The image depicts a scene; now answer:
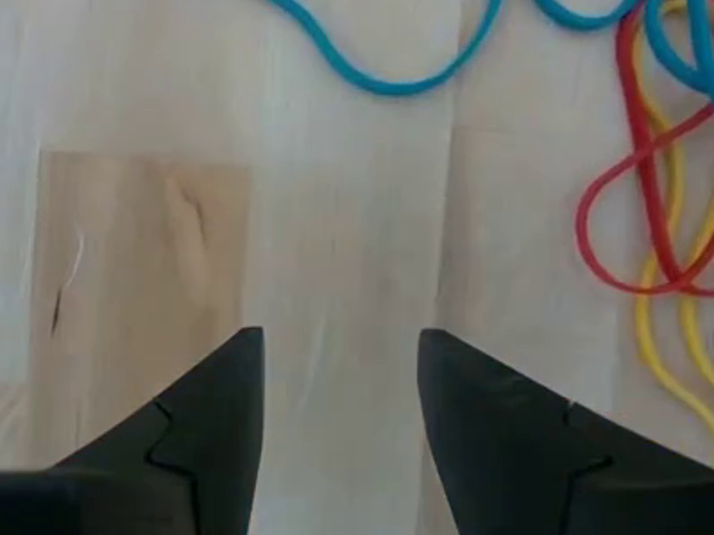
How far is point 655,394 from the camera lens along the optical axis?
0.15m

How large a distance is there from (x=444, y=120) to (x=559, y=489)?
3.39 inches

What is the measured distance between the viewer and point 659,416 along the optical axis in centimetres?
15.1

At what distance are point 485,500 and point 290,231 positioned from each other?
0.216ft

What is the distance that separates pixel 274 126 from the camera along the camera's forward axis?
0.397ft

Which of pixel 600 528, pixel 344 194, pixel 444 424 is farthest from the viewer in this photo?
pixel 344 194

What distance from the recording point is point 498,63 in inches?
5.19

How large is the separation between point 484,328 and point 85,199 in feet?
0.30

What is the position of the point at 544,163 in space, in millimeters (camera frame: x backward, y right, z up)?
(-137, 42, 24)

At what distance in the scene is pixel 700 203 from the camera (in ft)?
0.48

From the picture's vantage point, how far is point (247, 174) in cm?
12.1

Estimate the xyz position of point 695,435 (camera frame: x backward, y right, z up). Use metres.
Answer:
(-0.154, 0.083, -0.041)

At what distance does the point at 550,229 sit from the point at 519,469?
7.8 centimetres

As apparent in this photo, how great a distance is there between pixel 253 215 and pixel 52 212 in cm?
4.1

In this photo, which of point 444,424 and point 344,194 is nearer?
point 444,424

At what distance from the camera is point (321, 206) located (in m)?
0.12

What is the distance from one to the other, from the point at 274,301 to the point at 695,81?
105mm

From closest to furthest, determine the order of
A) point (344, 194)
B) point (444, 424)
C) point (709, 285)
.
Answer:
1. point (444, 424)
2. point (344, 194)
3. point (709, 285)

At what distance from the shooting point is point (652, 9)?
0.441ft

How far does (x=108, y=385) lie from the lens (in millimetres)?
118

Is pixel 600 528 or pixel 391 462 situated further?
pixel 391 462

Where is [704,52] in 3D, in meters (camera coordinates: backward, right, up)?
(-0.133, 0.075, 0.047)

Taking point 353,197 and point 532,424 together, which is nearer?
point 532,424
